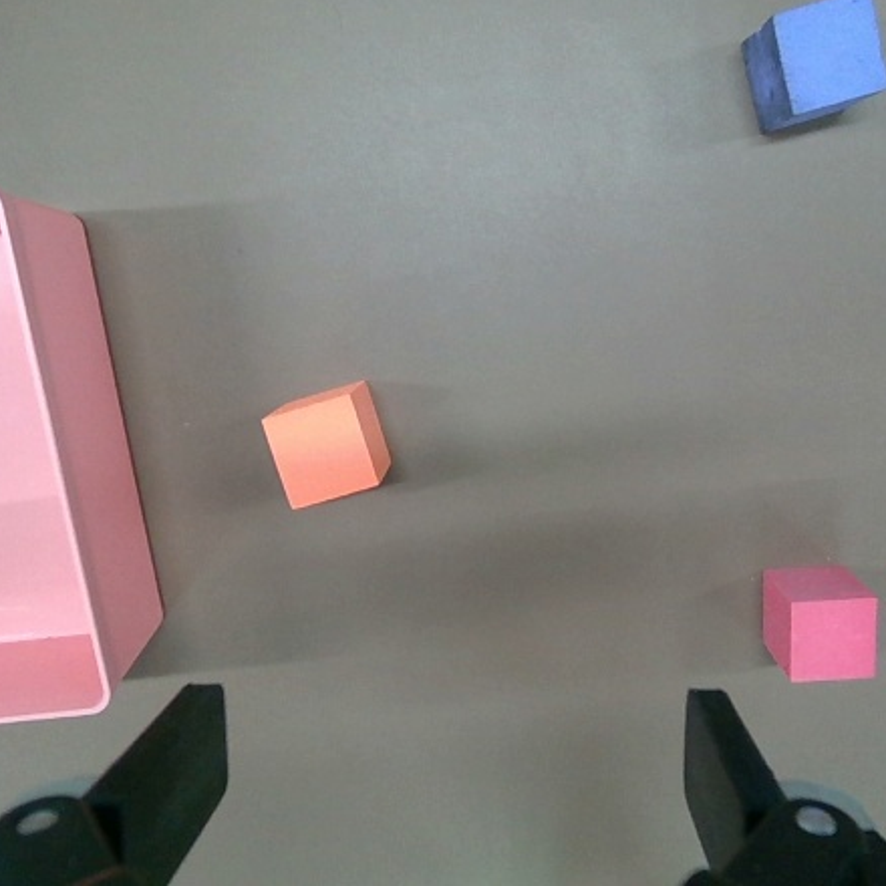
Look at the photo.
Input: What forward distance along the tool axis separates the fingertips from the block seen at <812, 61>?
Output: The block seen at <812, 61>: 31.6 cm.
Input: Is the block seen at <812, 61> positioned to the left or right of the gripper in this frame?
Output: The block seen at <812, 61>? right.
